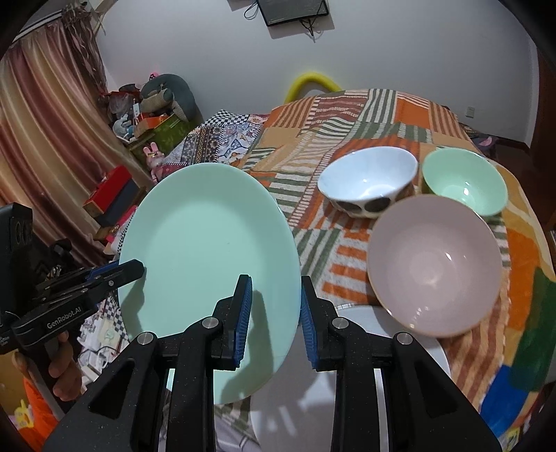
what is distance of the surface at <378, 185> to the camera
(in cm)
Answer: 29.4 centimeters.
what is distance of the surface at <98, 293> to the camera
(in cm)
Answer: 11.9 centimeters.
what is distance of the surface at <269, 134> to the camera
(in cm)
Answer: 65.6 centimeters.
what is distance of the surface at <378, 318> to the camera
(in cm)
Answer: 18.2 centimeters.
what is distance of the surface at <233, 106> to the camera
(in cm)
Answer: 144.0 centimeters.
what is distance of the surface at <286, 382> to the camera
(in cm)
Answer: 17.5 centimeters.
